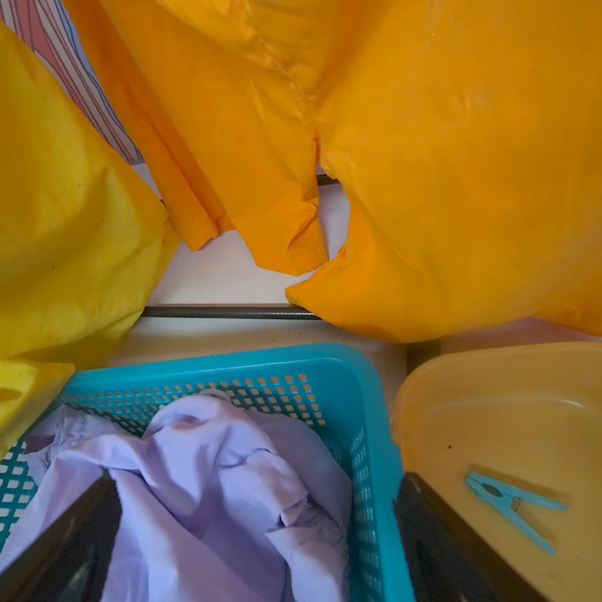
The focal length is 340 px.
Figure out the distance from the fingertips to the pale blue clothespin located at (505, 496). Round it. around 0.24m
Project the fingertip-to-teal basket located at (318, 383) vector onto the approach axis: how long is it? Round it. around 0.14m
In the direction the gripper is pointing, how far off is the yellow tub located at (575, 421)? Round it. around 0.12m
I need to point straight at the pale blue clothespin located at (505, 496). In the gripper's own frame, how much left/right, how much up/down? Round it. 0.17m to the right; 0.13m down
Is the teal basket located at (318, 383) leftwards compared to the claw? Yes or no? no
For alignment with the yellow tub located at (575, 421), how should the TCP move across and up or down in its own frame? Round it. 0.23m to the right; 0.10m down
